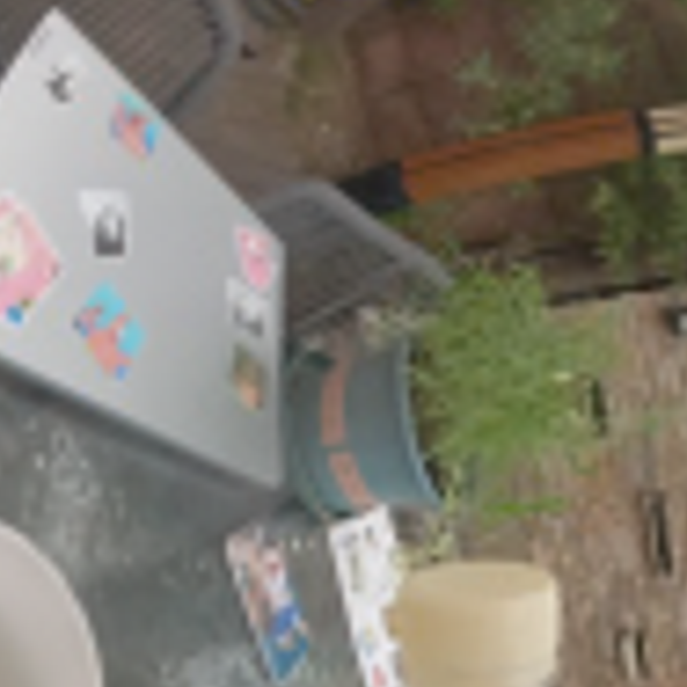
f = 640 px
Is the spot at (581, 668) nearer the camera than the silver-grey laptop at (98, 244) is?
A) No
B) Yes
A

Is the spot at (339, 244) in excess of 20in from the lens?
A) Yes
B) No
A

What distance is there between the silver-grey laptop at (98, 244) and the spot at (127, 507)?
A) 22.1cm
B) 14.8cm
B

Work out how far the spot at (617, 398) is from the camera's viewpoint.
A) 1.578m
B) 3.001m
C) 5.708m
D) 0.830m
B

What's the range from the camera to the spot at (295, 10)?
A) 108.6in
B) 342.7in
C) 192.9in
A

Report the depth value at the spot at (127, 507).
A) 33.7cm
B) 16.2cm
A

